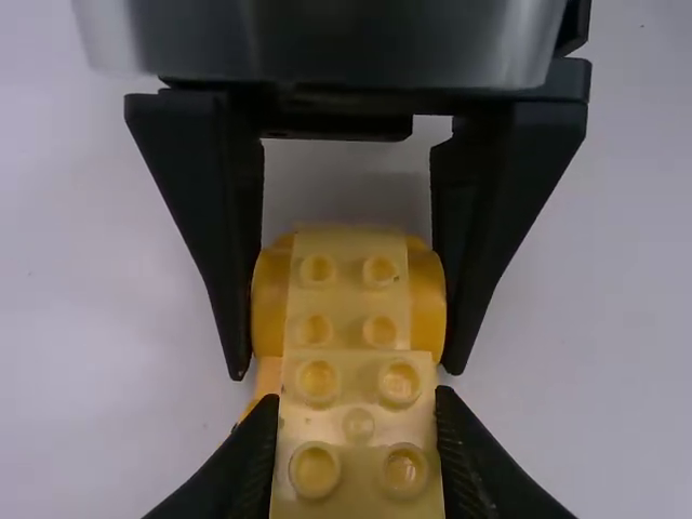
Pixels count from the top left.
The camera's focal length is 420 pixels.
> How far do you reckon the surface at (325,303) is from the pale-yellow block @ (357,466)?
1.5 inches
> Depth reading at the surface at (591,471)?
5.0 inches
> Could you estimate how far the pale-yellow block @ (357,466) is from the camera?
3.2 inches
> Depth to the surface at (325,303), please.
4.2 inches
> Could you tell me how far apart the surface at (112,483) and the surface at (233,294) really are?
2.9 inches
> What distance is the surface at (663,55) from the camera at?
8.3 inches
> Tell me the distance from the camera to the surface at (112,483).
4.9 inches
